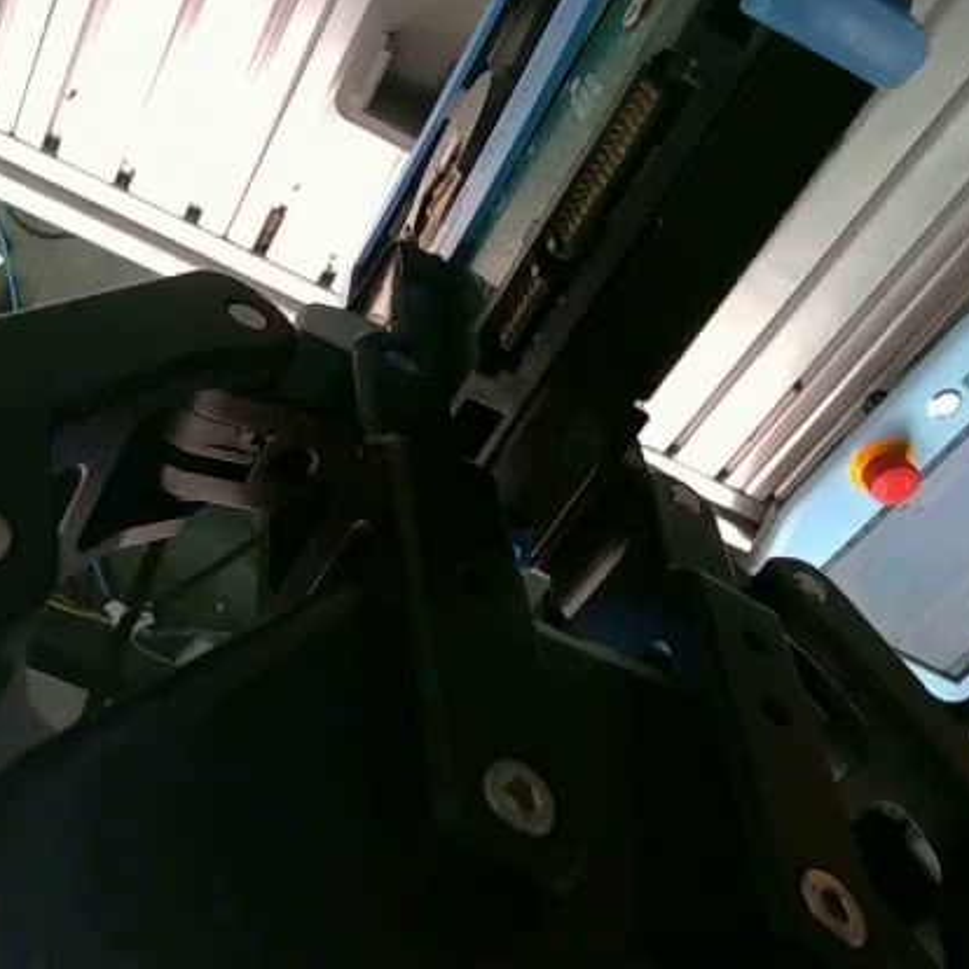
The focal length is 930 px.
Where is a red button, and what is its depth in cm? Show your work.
Pixel: (892, 478)
Opposite edges: (873, 458), (912, 498)
Size in the image = √((912 − 873)² + (498 − 458)²) = 56 px
Real size ≈ 3.1 cm
Depth = focal length × real size ÷ size in the image = 930 × 3.1 ÷ 56 = 51.5 cm
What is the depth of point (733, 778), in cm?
7.7
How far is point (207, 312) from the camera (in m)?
0.107
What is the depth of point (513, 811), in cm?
6.4
